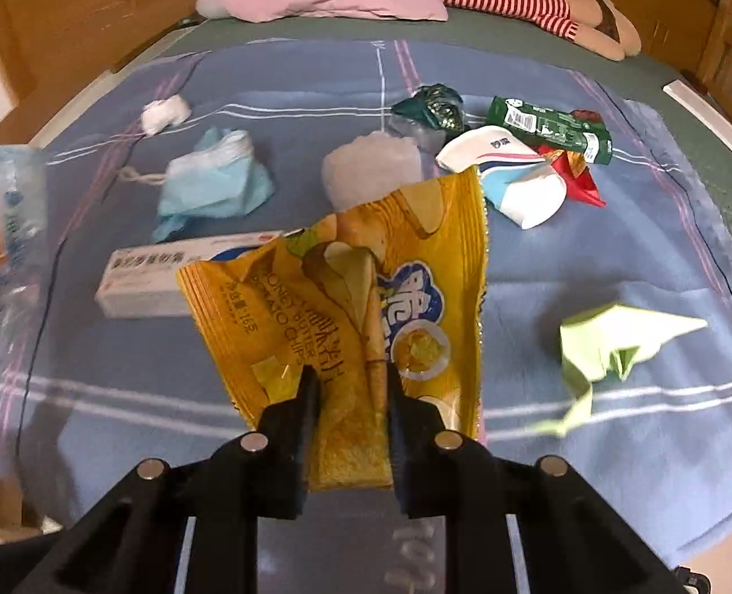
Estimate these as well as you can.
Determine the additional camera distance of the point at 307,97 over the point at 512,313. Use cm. around 12.9 centimetres
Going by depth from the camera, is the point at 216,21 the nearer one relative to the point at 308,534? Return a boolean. false
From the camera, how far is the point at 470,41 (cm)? around 49.1 centimetres
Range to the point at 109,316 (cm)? around 20.2 centimetres
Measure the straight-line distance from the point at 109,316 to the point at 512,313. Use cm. around 28.0 centimetres
